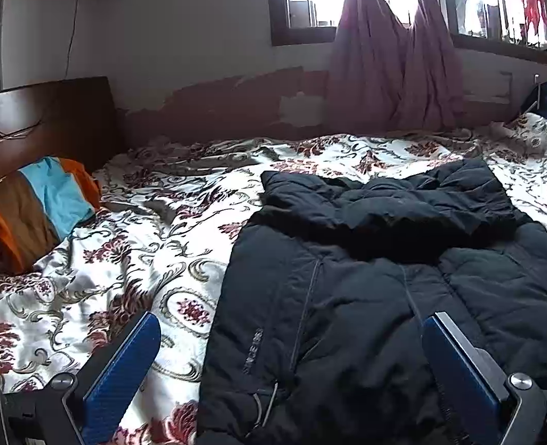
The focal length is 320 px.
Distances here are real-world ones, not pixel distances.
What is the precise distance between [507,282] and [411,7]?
1.512 meters

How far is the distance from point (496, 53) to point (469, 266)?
1509 mm

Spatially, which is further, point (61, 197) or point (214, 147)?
point (214, 147)

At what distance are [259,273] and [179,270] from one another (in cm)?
11.2

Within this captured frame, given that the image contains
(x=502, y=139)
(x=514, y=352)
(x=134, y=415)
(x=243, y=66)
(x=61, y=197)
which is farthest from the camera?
(x=243, y=66)

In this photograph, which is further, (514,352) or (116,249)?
(116,249)

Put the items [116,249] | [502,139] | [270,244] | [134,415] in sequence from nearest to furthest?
[134,415]
[270,244]
[116,249]
[502,139]

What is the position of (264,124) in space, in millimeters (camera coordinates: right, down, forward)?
(-50, -482, 1501)

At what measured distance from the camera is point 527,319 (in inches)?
8.31

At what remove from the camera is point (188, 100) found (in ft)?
4.920

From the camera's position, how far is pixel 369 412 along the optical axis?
0.212 metres

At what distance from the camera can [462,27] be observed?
1.171 metres

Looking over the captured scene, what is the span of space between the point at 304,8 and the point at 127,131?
1.147 metres

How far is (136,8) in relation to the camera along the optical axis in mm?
1313

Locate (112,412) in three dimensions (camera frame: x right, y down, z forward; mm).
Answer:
(-48, 55, 71)

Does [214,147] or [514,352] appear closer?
[514,352]

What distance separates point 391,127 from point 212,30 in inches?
39.75

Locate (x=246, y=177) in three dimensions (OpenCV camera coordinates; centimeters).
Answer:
(-7.1, -11.6, 80.4)

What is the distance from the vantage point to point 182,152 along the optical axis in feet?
4.213

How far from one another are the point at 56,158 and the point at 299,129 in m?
1.090

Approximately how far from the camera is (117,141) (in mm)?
1460

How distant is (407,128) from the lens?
134.7 centimetres

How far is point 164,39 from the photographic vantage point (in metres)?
1.384
